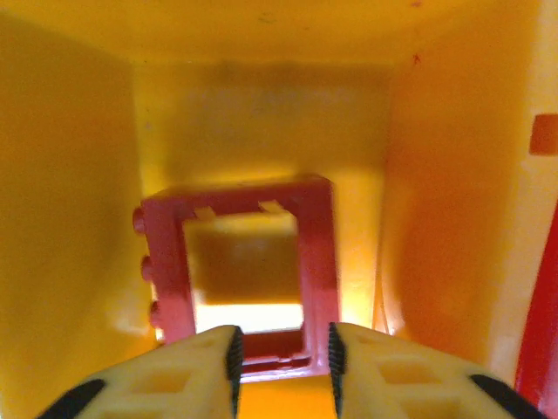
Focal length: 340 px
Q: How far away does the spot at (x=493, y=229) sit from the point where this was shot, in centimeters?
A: 6.6 cm
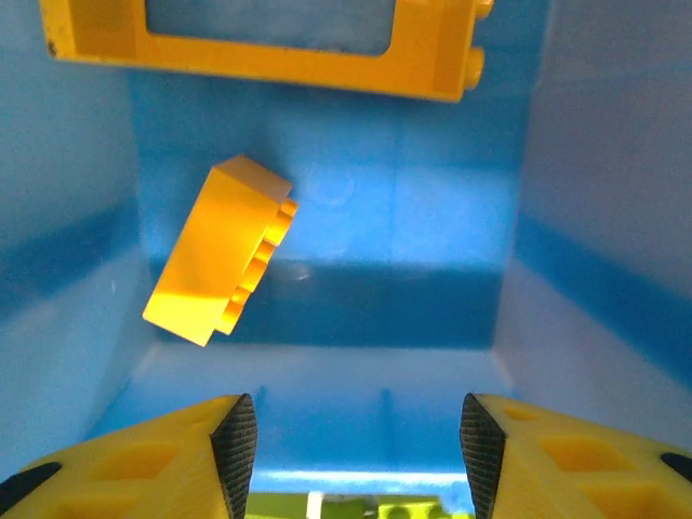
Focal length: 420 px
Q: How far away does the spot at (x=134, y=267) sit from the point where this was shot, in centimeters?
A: 13.4 cm
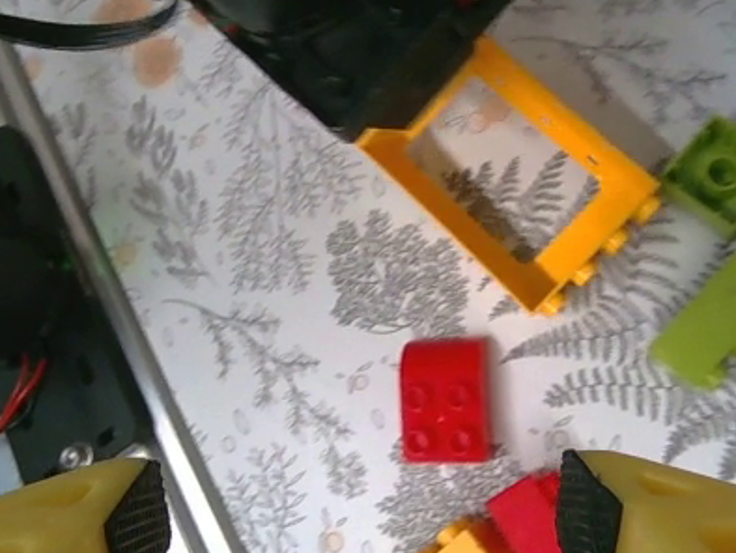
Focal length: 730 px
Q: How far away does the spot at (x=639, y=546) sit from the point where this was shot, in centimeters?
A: 7.3 cm
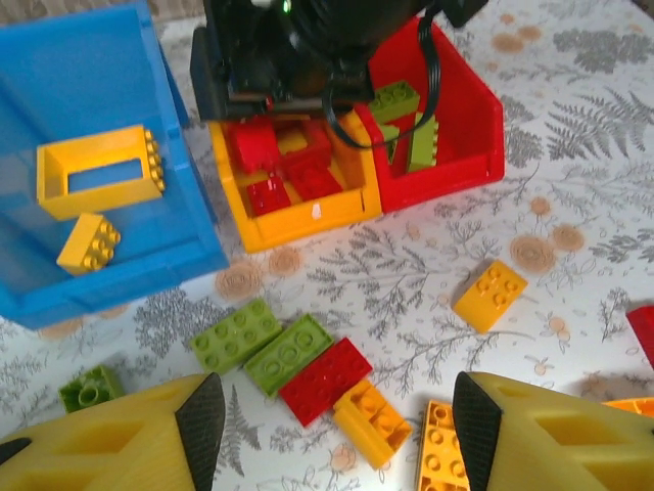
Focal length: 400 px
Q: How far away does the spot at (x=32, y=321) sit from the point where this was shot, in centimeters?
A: 28.0 cm
